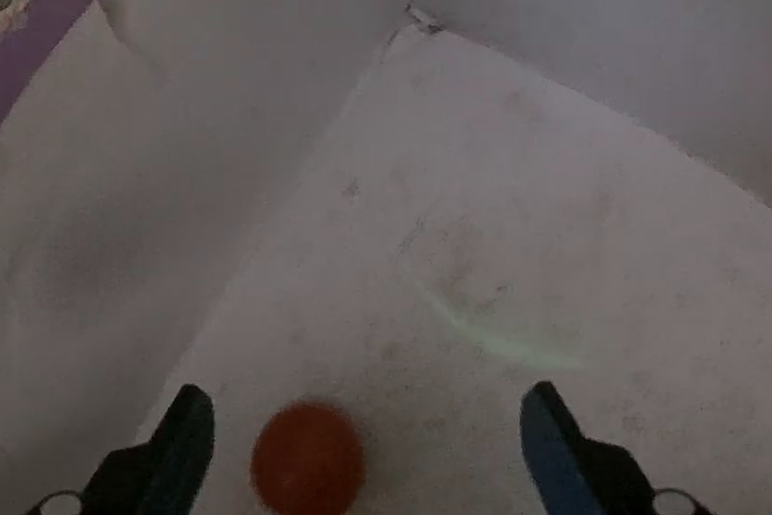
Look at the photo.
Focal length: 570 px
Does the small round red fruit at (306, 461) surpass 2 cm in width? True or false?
True.
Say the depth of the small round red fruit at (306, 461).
It's roughly 14.3 cm from the lens.
